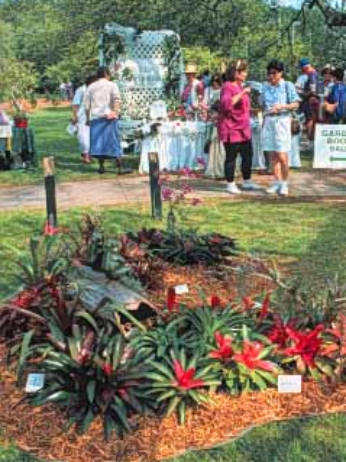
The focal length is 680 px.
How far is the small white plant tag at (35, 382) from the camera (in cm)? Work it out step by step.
Edges: (34, 372), (34, 393)
Physical size ≈ 10.7 cm
Size in pixels = 393 − 372 = 21 px
Depth = focal length × physical size ÷ size in pixels = 680 × 10.7 ÷ 21 = 346.5 cm
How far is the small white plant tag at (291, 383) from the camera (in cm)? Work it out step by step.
Edges: (277, 384), (301, 384)
Physical size ≈ 13.1 cm
Size in pixels = 301 − 277 = 24 px
Depth = focal length × physical size ÷ size in pixels = 680 × 13.1 ÷ 24 = 371.2 cm
